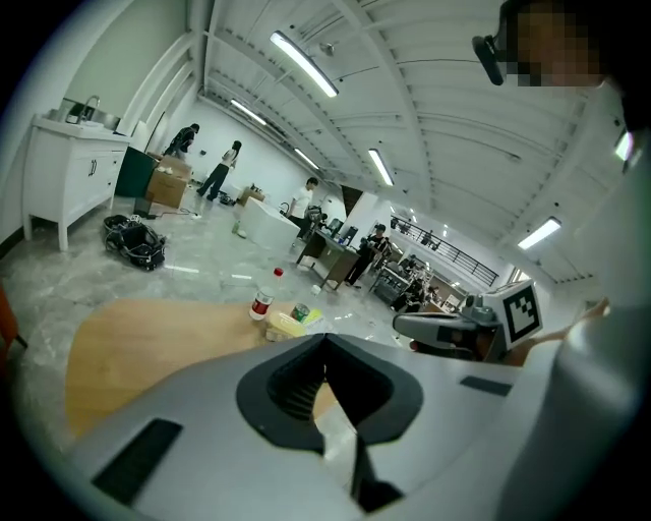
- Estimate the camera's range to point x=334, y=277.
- Roughly 2.51 metres from the viewpoint.
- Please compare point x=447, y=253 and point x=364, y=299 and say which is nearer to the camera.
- It looks like point x=364, y=299 is nearer.
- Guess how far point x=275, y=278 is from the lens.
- Maybe 0.52 metres.
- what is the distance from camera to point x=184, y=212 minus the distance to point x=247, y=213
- Roughly -1.04 metres.
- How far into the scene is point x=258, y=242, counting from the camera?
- Maybe 2.53 metres.
